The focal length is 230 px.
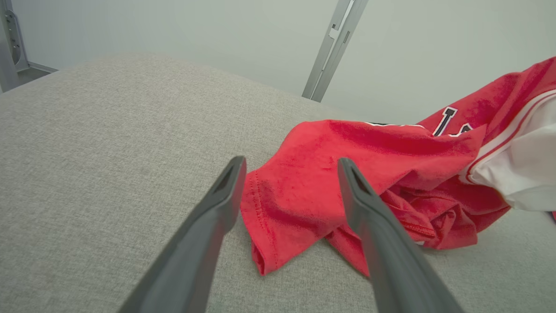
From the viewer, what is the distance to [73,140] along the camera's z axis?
215 mm

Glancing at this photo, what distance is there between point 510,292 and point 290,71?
2.374 ft

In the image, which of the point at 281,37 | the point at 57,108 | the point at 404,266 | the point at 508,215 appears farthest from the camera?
the point at 281,37

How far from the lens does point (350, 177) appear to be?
9.0 centimetres

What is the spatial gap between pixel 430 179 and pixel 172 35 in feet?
2.68

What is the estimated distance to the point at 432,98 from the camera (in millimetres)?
778

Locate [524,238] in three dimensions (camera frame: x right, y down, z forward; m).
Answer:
(0.375, 0.126, 0.317)

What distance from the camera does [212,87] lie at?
1.242 feet

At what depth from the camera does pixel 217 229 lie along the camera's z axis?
74mm

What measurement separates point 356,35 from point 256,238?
28.31 inches

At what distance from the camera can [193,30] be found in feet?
2.33

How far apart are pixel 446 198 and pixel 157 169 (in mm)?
284

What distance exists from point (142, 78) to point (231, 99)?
0.441 feet

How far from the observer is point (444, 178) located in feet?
0.68

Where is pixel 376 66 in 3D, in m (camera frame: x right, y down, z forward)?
(0.326, -0.297, 0.734)

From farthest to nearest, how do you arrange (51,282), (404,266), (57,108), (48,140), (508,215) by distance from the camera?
(508,215)
(57,108)
(48,140)
(51,282)
(404,266)

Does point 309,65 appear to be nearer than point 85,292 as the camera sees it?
No

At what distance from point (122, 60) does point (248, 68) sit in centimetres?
44.4

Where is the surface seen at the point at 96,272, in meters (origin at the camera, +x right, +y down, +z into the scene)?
(-0.120, 0.077, 0.149)

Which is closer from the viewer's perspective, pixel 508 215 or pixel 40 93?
pixel 40 93

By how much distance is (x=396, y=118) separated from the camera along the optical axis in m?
0.83

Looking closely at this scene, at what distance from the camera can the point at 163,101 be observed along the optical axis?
302mm

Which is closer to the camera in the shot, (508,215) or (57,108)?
(57,108)
